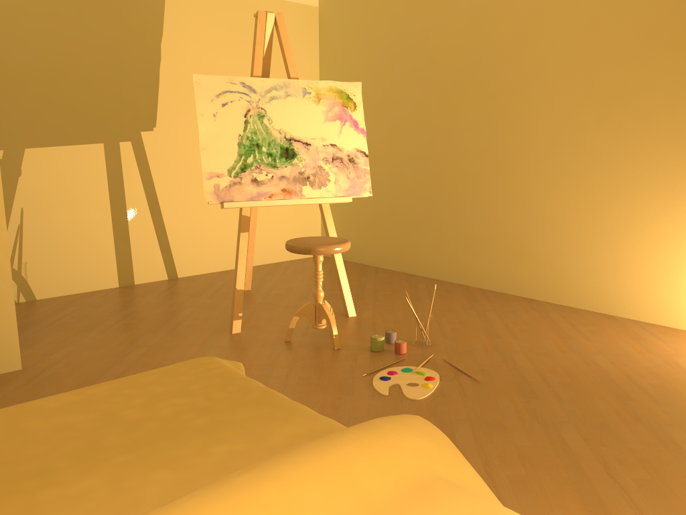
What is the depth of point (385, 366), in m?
2.84
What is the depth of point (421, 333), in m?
3.12
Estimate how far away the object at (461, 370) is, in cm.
280.0
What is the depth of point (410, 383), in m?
2.67
